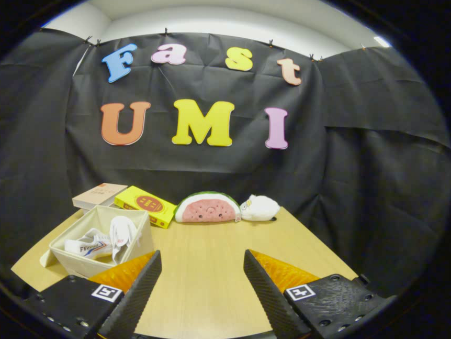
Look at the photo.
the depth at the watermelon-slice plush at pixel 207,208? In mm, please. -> I'd say 717 mm.
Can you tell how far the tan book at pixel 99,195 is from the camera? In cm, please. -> Close to 65.8 cm.
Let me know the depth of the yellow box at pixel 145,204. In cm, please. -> Looks like 70.2 cm.
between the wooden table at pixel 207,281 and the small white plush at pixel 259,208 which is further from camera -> The small white plush is more distant.
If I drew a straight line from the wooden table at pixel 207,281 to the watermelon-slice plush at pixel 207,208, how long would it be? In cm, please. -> Roughly 37.9 cm in a straight line.
